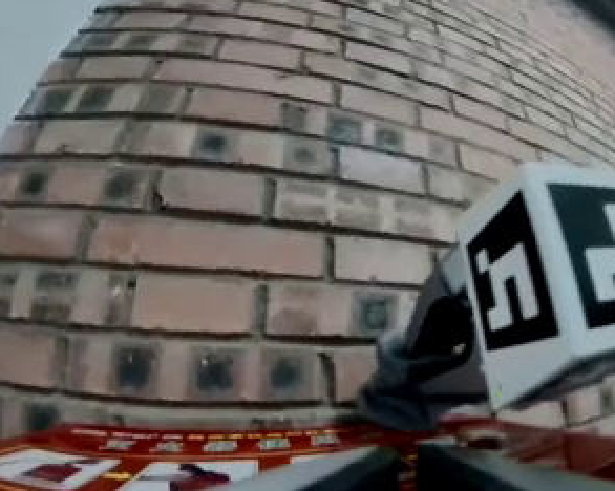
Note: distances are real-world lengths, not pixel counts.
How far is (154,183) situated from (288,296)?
18.6 centimetres

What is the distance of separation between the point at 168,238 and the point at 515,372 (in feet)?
1.025

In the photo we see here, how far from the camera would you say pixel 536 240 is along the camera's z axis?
0.268ft

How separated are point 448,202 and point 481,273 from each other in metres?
0.291

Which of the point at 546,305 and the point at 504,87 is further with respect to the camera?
the point at 504,87

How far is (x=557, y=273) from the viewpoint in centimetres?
7.2

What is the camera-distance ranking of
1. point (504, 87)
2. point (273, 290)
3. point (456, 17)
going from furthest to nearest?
point (456, 17), point (504, 87), point (273, 290)

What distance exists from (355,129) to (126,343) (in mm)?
350

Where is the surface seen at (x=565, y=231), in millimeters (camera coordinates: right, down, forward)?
(76, -7, 75)

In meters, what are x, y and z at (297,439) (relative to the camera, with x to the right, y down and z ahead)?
(-0.013, 0.138, 0.205)

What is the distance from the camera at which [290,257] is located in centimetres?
32.4

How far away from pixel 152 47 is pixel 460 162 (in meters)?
0.467

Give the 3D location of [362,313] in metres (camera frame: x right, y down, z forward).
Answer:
(0.053, 0.068, 0.308)

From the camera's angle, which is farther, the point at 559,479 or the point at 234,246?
the point at 234,246

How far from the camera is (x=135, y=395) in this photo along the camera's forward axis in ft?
0.841

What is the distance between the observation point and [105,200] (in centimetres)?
32.5

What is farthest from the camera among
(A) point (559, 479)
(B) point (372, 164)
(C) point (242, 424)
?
(B) point (372, 164)

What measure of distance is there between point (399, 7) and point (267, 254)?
1.986ft

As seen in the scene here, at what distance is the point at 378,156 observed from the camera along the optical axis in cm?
39.2

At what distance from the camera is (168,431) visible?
22.5 cm

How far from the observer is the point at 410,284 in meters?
0.327

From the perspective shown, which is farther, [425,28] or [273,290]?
[425,28]

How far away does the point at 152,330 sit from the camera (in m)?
0.280
